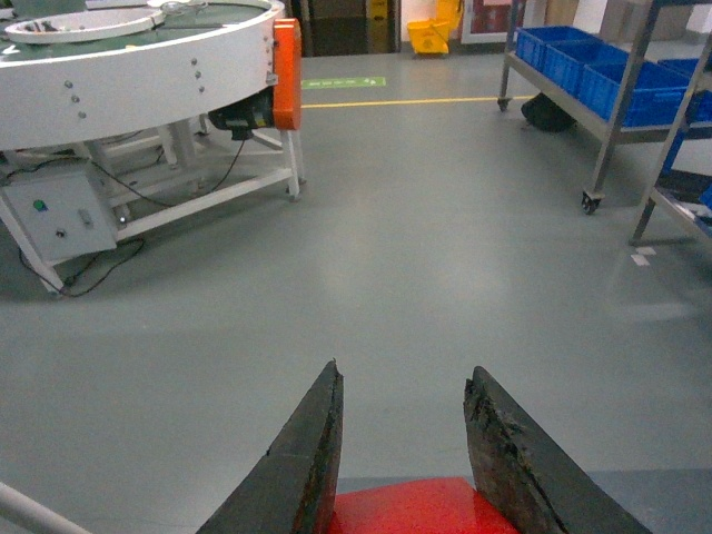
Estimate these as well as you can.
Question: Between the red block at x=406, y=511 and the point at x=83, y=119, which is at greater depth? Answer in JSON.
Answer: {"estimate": "point at x=83, y=119"}

